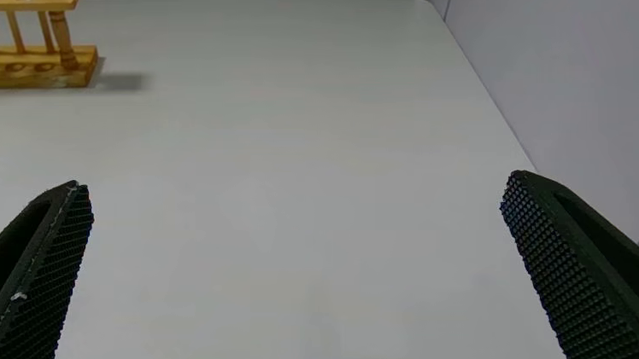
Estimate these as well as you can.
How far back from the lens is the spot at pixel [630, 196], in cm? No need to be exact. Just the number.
41
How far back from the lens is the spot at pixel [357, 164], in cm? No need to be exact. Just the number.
49
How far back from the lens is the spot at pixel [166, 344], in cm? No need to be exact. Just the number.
30
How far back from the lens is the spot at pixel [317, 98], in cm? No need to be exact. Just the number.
58
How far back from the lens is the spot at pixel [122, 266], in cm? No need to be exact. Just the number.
35
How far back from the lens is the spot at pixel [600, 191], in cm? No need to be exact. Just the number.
44
